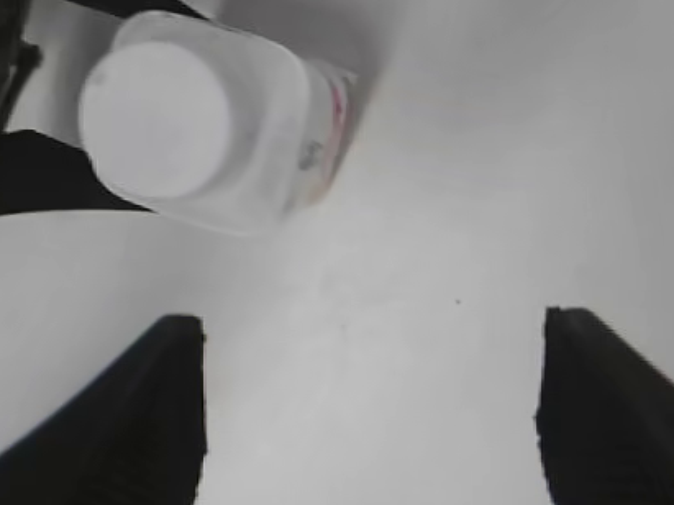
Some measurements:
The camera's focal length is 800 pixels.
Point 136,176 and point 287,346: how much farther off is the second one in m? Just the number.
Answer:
0.132
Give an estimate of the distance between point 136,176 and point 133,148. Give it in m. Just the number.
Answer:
0.007
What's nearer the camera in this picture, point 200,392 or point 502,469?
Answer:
point 200,392
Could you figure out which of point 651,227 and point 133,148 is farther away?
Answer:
point 651,227
